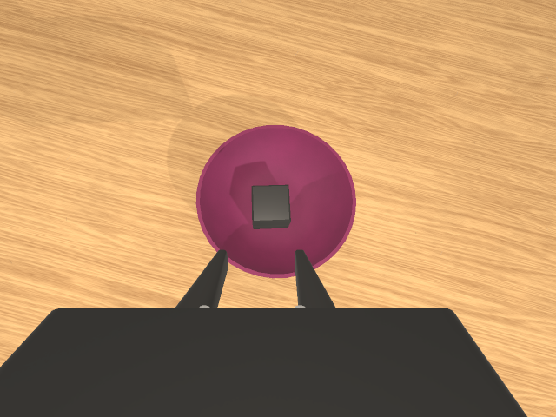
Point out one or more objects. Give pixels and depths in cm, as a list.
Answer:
- cube [270,207]: 23.9 cm
- bowl [309,197]: 27.7 cm

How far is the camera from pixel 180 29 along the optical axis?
325mm

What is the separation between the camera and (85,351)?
0.275 feet

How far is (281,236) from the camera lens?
0.872 ft

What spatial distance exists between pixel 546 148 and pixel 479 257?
0.15 metres

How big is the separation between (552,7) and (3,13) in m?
0.65

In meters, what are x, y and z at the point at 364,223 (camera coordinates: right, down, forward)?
(0.083, 0.015, 0.278)

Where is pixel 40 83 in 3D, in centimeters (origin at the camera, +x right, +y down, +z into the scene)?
(-24.5, -12.8, 29.8)

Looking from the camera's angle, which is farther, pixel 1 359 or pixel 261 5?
pixel 261 5

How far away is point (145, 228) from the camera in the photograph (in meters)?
0.27

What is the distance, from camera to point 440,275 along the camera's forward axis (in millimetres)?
268

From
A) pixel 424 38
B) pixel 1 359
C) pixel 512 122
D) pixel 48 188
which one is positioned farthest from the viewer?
pixel 424 38

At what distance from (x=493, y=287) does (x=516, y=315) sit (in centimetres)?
2.9

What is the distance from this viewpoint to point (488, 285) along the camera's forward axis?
269 millimetres

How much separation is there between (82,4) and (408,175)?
1.331 feet

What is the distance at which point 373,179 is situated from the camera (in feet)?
0.95

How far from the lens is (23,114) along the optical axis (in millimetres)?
288

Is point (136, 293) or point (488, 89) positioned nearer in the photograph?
point (136, 293)
